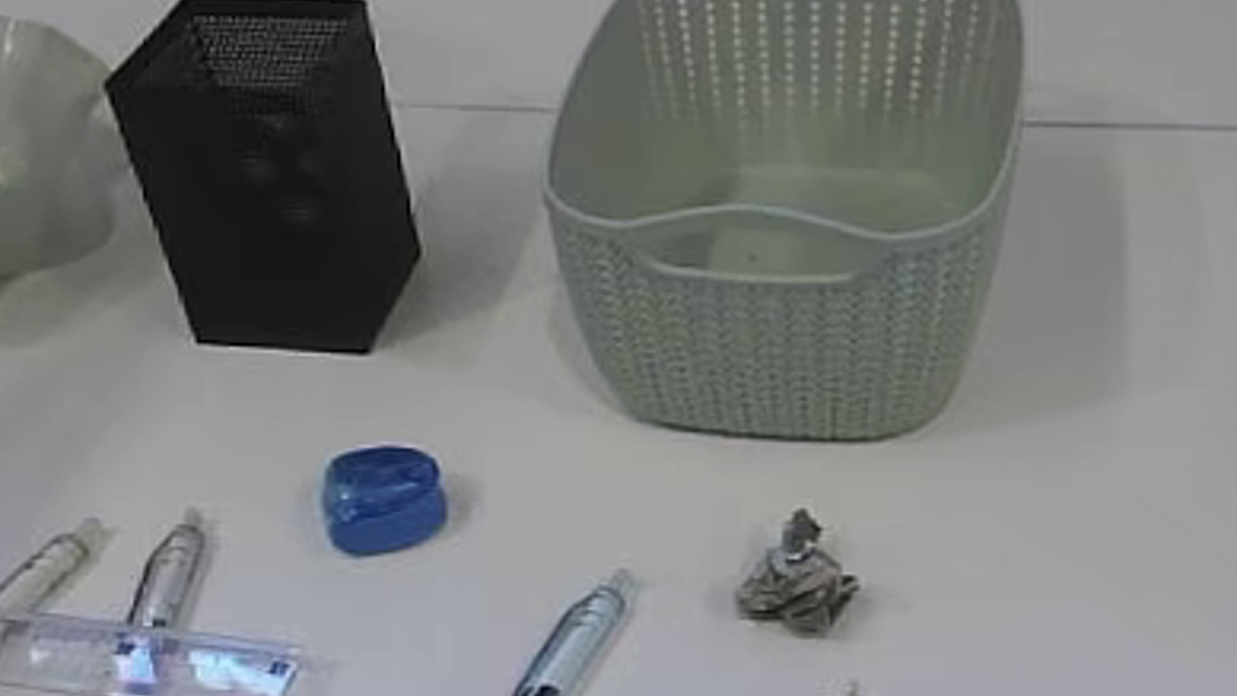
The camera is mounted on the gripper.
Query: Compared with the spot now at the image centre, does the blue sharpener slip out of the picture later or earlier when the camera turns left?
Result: later
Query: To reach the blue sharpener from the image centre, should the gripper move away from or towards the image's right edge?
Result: away from
